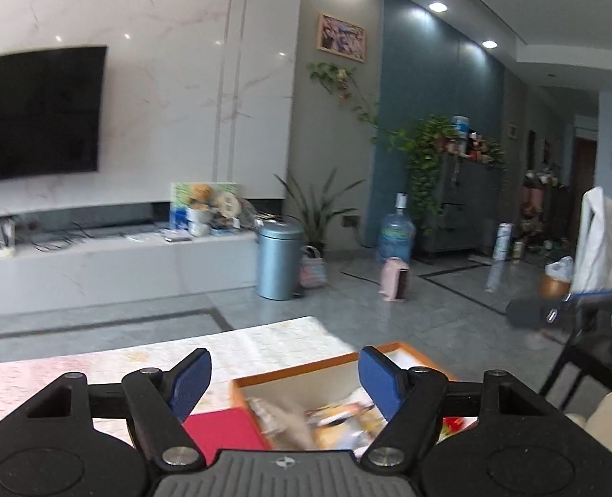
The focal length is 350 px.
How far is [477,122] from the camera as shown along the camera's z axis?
125.16 inches

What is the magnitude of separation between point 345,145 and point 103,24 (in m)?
1.77

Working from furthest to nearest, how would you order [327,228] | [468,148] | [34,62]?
[468,148] > [327,228] > [34,62]

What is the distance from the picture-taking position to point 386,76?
245.0 cm

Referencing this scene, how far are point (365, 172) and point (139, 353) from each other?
2257 mm

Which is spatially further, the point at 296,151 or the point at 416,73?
the point at 416,73

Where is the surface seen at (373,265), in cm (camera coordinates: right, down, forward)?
(50.6, 12.6, 258.8)

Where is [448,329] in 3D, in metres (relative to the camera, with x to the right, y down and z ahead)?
(0.765, 0.417, 1.723)

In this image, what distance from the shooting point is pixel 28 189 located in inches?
54.57

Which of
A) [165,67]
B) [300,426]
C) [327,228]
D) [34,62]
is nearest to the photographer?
[300,426]

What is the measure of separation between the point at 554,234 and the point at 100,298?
210.54 inches

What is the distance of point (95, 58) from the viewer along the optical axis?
1.32 meters

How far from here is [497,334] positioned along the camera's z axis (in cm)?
169.2

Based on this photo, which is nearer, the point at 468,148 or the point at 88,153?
the point at 88,153

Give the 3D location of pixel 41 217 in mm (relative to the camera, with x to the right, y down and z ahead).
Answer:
(-1398, -190, 1473)

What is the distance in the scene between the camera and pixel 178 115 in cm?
174.6

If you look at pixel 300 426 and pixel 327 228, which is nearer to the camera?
pixel 300 426

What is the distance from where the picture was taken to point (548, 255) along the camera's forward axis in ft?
12.09

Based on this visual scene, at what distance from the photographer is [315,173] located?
234.2cm

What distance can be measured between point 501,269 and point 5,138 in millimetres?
3760

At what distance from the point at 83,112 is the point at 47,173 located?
13.92 inches

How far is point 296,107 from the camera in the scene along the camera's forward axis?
214.1 cm

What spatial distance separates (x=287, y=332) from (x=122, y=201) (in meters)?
1.42
